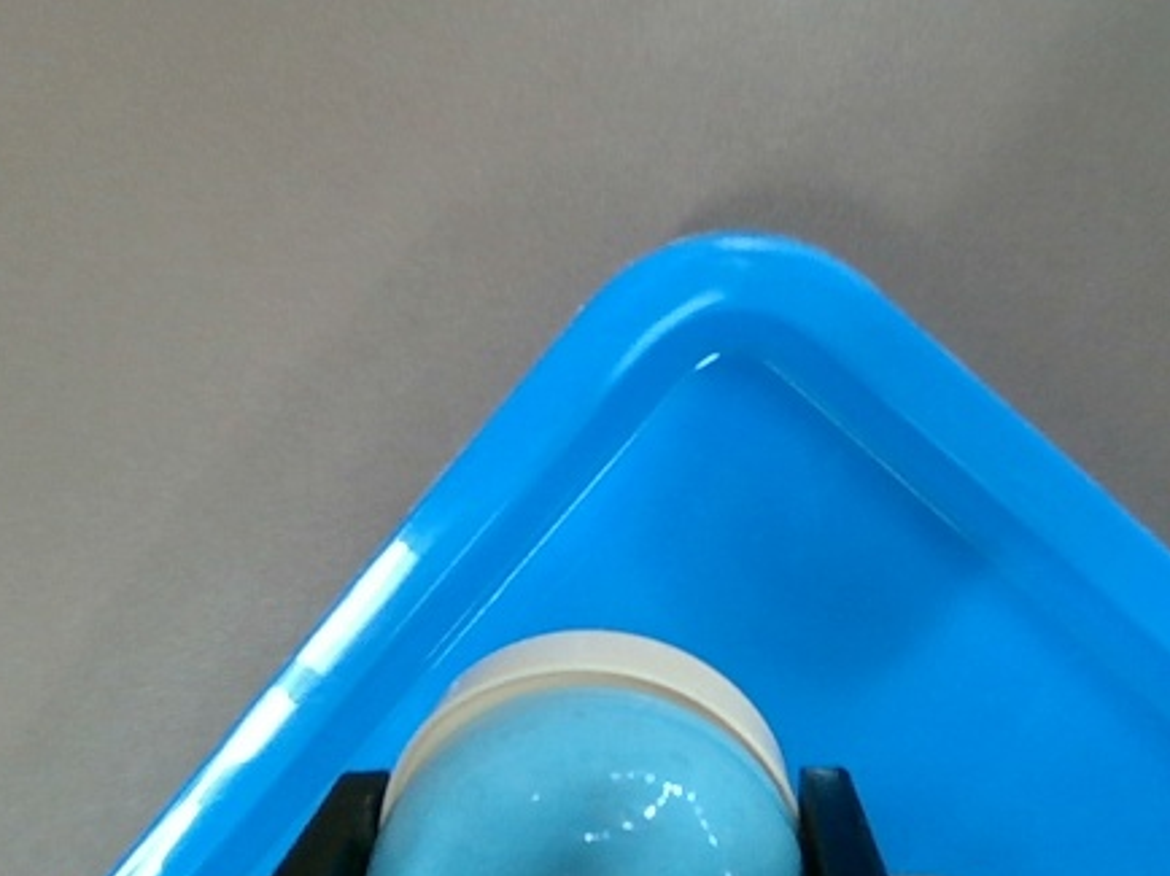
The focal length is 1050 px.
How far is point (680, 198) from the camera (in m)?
0.224
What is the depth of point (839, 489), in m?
0.227
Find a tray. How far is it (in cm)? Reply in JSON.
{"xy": [1006, 645], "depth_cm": 23.1}
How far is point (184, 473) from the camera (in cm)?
23.8
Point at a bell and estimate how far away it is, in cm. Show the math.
Location: (591, 836)
Opposite edges: (376, 853), (799, 853)
Size in the image = 799 - 376 = 423 px
Real size ≈ 5.2 cm
Distance = focal length · real size / size in the image = 1050 · 5.2 / 423 = 12.9 cm
